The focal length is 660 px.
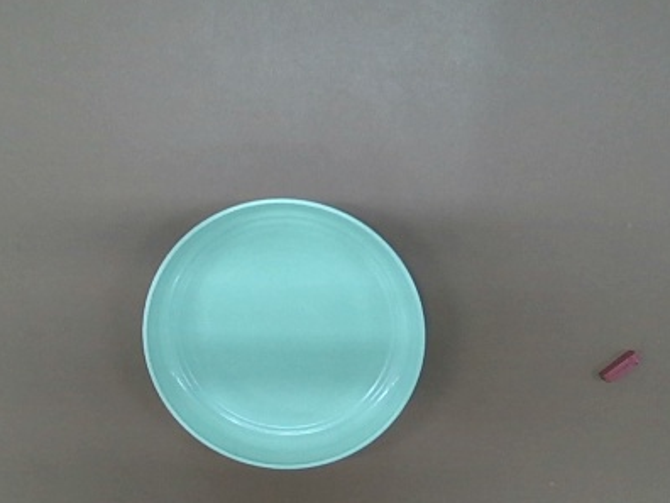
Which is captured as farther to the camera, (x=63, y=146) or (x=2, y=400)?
(x=2, y=400)

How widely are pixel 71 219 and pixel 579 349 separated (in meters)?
0.379

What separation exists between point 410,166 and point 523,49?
104 mm

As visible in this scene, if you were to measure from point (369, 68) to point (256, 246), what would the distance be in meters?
0.142

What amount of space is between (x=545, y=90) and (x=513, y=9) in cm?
5.6

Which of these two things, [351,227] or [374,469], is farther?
[374,469]

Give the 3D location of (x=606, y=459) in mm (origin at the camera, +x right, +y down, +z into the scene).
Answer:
(205, 158, 501)

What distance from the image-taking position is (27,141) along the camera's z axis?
450mm

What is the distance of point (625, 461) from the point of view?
502 mm

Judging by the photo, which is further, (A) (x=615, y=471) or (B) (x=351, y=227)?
(A) (x=615, y=471)

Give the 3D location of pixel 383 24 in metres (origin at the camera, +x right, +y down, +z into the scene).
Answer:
(0.031, -0.148, 0.443)

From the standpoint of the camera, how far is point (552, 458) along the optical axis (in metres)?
0.500

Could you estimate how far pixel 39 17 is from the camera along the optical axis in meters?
0.437

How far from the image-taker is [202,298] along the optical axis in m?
0.468

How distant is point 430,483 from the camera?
19.77 inches

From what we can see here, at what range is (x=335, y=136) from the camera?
0.455m

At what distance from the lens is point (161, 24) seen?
1.441ft

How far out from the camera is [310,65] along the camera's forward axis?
17.56 inches

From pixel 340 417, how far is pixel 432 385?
7.2cm

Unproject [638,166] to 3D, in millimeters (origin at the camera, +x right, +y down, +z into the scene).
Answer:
(204, -56, 462)

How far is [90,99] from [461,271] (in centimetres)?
28.5
